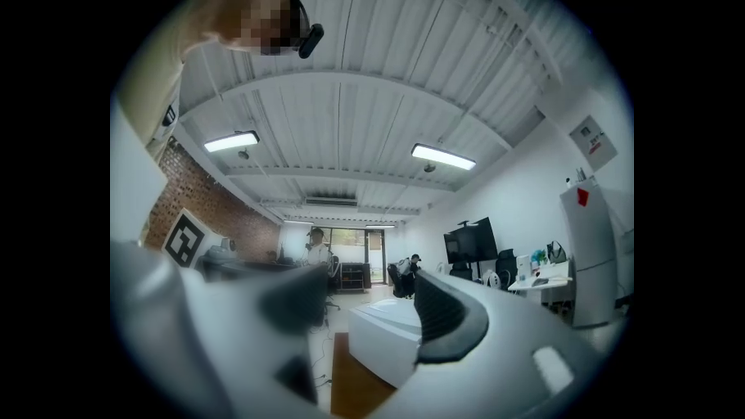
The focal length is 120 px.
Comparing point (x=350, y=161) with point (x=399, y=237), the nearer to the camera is point (x=350, y=161).
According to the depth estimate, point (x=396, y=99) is 146 centimeters from the camera.
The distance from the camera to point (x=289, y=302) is 5 centimeters.
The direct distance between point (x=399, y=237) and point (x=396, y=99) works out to 472 centimeters.
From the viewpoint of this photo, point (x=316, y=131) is 192 centimeters away.
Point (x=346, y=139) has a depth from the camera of 211 centimeters.
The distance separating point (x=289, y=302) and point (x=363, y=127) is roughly 233 centimeters.
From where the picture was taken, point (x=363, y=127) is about 190 centimeters away.
